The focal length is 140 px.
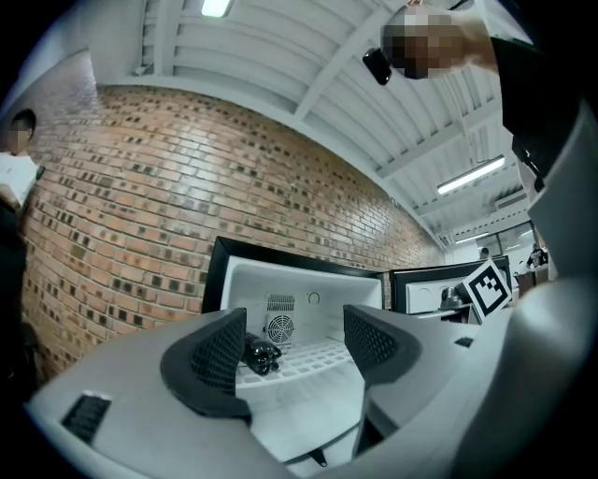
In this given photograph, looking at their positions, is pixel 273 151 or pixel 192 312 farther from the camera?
pixel 273 151

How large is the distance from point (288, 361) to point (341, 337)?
217 mm

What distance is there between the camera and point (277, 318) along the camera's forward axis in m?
0.380

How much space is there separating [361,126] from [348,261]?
1670 mm

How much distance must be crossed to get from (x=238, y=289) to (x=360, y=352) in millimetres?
355

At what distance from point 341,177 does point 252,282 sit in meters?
1.293

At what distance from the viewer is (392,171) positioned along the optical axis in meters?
1.763

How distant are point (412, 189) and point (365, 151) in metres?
1.229

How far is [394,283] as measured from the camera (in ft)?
1.033

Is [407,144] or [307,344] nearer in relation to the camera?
[307,344]

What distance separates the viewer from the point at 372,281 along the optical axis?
338 millimetres

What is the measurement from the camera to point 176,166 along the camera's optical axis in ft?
1.870

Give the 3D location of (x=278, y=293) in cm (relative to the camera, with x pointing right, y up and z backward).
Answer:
(-5.6, -17.3, -41.3)

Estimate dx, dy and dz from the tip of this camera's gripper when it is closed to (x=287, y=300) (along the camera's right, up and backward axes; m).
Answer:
(-0.039, -0.147, -0.310)

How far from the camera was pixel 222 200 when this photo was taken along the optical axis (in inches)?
26.23

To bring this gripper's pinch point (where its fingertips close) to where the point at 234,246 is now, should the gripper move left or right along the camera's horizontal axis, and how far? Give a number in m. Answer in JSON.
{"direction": "left", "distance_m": 0.091}

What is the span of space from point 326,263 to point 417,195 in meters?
3.083

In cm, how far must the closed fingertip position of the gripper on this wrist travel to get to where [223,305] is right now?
11.2

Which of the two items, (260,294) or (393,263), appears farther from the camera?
(393,263)

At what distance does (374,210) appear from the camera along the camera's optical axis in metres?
1.463

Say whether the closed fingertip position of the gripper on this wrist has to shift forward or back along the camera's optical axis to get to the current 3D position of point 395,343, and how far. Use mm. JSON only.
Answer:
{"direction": "back", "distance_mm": 67}

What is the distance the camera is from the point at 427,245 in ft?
8.200

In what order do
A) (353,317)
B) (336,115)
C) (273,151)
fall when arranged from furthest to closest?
1. (336,115)
2. (273,151)
3. (353,317)

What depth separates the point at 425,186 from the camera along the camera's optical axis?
1.949 m

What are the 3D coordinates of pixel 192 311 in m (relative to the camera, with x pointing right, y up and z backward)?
(-0.438, -0.313, -0.475)

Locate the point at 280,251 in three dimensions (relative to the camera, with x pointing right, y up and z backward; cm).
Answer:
(-2.5, -2.2, -21.5)

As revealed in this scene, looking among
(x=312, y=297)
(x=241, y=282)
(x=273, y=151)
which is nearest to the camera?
(x=241, y=282)
